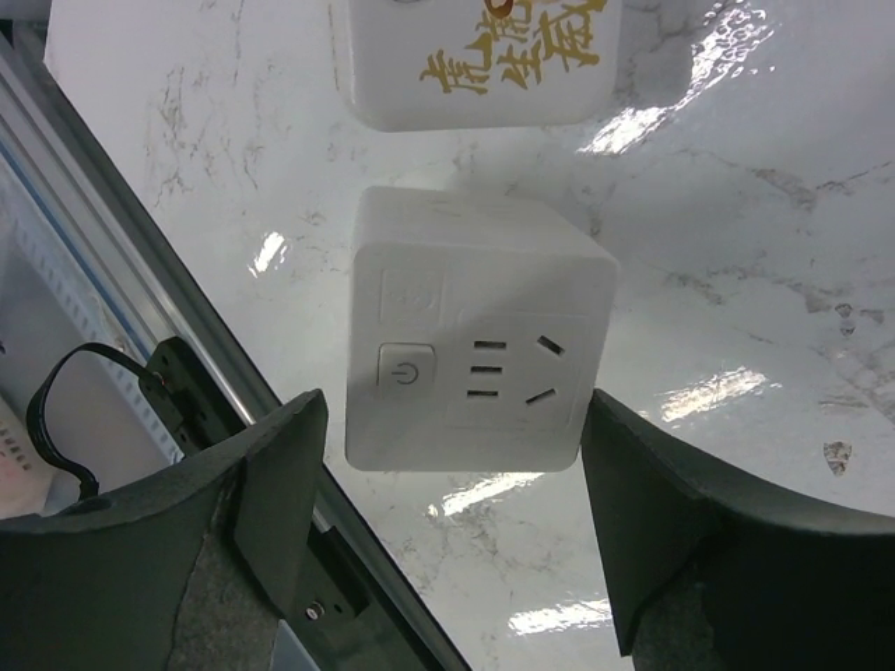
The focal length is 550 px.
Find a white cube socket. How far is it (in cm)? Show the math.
Position in the image: (483, 294)
Edge pixels: (351, 326), (602, 344)
Span in pixels = √((602 − 351)² + (344 − 326)²) = 252 px
Physical span ≈ 5.7 cm
Depth = focal length × physical span / span in pixels = 550 × 5.7 / 252 = 12.4 cm
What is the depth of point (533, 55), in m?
0.105
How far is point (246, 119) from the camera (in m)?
0.229
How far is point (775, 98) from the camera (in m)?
0.130
